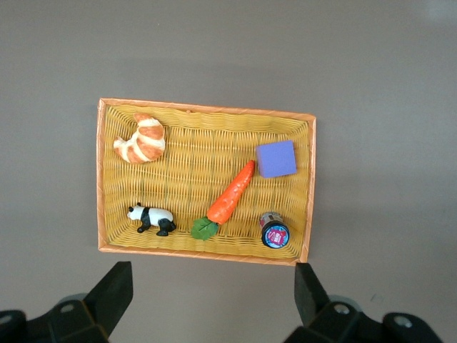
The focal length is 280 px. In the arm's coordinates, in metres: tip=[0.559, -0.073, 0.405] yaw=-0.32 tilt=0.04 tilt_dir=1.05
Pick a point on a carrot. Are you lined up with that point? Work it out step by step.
Carrot: at (219, 212)
Spot straight below the gripper: (224, 197)
Error right in the picture ≈ -0.010 m
Error up in the picture ≈ -0.029 m
Picture right, in the arm's axes = (cos(yaw), sin(yaw)) = (cos(-0.32), sin(-0.32)) = (0.949, -0.315)
Picture up, in the arm's axes = (-sin(yaw), cos(yaw)) = (0.315, 0.949)
Move = error right × picture right + error up × picture up = -0.010 × (0.949, -0.315) + (-0.029) × (0.315, 0.949) = (-0.019, -0.024) m
New position = tip + move = (0.559, -0.073) + (-0.019, -0.024) = (0.540, -0.097) m
Distance to move = √((-0.019)² + (-0.024)²) = 0.031 m
Lined up (within 0.02 m)? 0.031 ≥ 0.02, so no
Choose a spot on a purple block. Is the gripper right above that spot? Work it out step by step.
Purple block: at (275, 156)
Spot straight below the gripper: (224, 197)
Error right in the picture ≈ 0.093 m
Error up in the picture ≈ 0.075 m
Picture right, in the arm's axes = (cos(yaw), sin(yaw)) = (cos(-0.32), sin(-0.32)) = (0.949, -0.315)
Picture up, in the arm's axes = (-sin(yaw), cos(yaw)) = (0.315, 0.949)
Move = error right × picture right + error up × picture up = 0.093 × (0.949, -0.315) + 0.075 × (0.315, 0.949) = (0.112, 0.042) m
New position = tip + move = (0.559, -0.073) + (0.112, 0.042) = (0.671, -0.031) m
Distance to move = √(0.112² + 0.042²) = 0.120 m
Lined up (within 0.02 m)? 0.120 ≥ 0.02, so no
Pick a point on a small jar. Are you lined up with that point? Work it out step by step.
Small jar: at (275, 231)
Spot straight below the gripper: (224, 197)
Error right in the picture ≈ 0.088 m
Error up in the picture ≈ -0.057 m
Picture right, in the arm's axes = (cos(yaw), sin(yaw)) = (cos(-0.32), sin(-0.32)) = (0.949, -0.315)
Picture up, in the arm's axes = (-sin(yaw), cos(yaw)) = (0.315, 0.949)
Move = error right × picture right + error up × picture up = 0.088 × (0.949, -0.315) + (-0.057) × (0.315, 0.949) = (0.066, -0.082) m
New position = tip + move = (0.559, -0.073) + (0.066, -0.082) = (0.625, -0.155) m
Distance to move = √(0.066² + (-0.082)²) = 0.105 m
Lined up (within 0.02 m)? 0.105 ≥ 0.02, so no
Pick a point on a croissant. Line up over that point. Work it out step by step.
Croissant: at (145, 146)
Spot straight below the gripper: (224, 197)
Error right in the picture ≈ -0.143 m
Error up in the picture ≈ 0.099 m
Picture right, in the arm's axes = (cos(yaw), sin(yaw)) = (cos(-0.32), sin(-0.32)) = (0.949, -0.315)
Picture up, in the arm's axes = (-sin(yaw), cos(yaw)) = (0.315, 0.949)
Move = error right × picture right + error up × picture up = -0.143 × (0.949, -0.315) + 0.099 × (0.315, 0.949) = (-0.105, 0.139) m
New position = tip + move = (0.559, -0.073) + (-0.105, 0.139) = (0.454, 0.066) m
Distance to move = √((-0.105)² + 0.139²) = 0.174 m
Lined up to begin with (within 0.02 m)? 0.174 ≥ 0.02, so no
